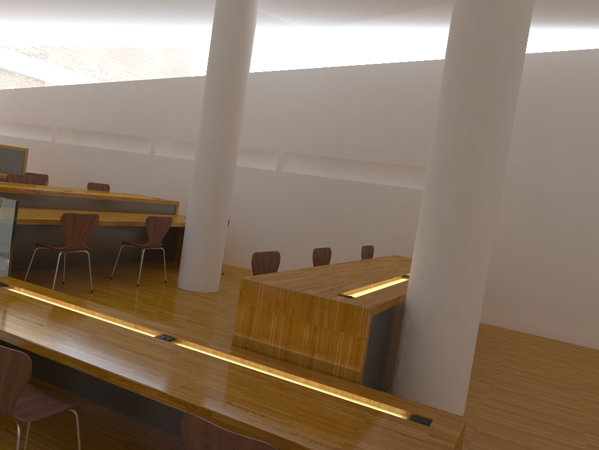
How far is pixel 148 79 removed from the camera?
318 inches

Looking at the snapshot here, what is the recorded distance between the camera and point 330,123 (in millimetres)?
6610

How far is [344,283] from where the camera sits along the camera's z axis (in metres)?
3.21

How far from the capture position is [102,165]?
8.32 m

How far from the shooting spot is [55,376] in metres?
3.43

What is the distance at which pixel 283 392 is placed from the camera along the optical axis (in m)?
2.31

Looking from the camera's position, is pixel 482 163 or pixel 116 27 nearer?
pixel 482 163

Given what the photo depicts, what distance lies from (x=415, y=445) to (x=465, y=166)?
148 centimetres

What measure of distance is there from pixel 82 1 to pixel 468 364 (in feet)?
22.9

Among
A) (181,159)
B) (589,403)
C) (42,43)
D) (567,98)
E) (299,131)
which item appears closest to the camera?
(589,403)

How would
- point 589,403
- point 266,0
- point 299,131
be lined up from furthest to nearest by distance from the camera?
point 299,131 → point 266,0 → point 589,403

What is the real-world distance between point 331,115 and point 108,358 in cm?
485

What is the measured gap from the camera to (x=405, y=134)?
620 cm

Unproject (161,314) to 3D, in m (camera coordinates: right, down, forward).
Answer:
(-1.10, 0.72, 4.15)

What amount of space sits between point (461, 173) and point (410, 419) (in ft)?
4.28

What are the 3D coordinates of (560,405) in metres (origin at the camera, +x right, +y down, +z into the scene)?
(1.71, 1.18, 3.40)

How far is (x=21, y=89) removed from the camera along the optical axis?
9.19 m

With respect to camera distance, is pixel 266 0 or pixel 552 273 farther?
pixel 266 0

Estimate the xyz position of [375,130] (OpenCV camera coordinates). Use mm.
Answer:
(935, -1157, 6351)

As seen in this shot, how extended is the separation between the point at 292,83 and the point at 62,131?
4481 mm

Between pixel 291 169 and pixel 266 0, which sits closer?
pixel 266 0

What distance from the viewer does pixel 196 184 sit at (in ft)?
17.0

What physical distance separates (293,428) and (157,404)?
1385 mm
